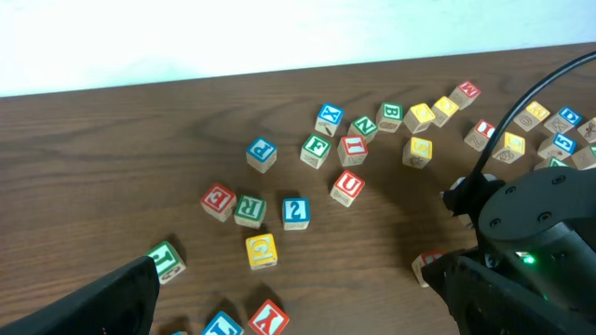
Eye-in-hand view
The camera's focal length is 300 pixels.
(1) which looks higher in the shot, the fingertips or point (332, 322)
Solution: the fingertips
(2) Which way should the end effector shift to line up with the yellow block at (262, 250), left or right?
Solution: left
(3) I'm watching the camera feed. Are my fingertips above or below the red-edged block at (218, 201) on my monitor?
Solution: below
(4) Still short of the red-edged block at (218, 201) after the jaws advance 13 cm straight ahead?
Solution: yes
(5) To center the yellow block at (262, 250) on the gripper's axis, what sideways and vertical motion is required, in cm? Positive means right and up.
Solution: (-4.1, -15.4)
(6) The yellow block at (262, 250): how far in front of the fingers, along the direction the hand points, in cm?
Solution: 18.5
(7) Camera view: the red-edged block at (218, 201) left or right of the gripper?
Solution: left
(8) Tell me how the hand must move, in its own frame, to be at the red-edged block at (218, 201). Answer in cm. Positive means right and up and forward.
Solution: (-9.5, -11.7, 22.6)
